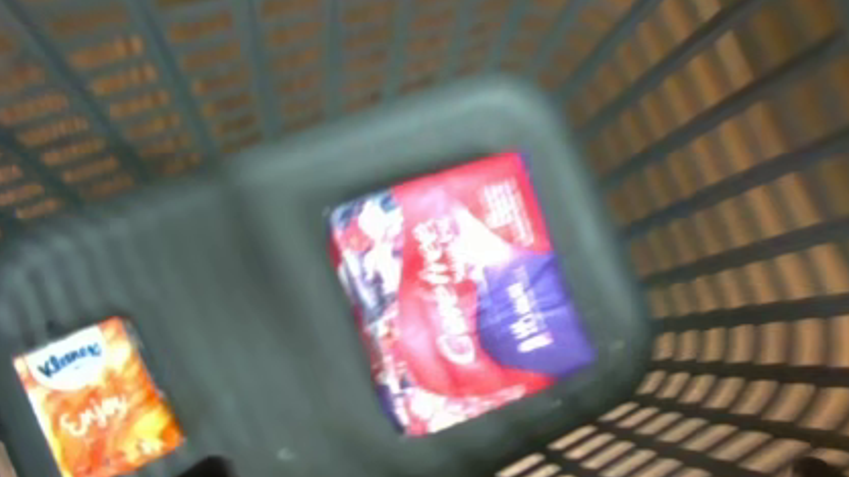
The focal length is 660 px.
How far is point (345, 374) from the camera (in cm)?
39.2
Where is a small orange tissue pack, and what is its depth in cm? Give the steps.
Position in the image: (94, 400)
Opposite edges: (65, 335), (130, 472)
Size in pixels = √((130 − 65)² + (472 − 335)²) = 152 px
Real size ≈ 7.6 cm
Depth = focal length × real size ÷ size in pixels = 660 × 7.6 ÷ 152 = 33.0 cm
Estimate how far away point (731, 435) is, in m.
0.31
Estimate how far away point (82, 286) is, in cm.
36.0
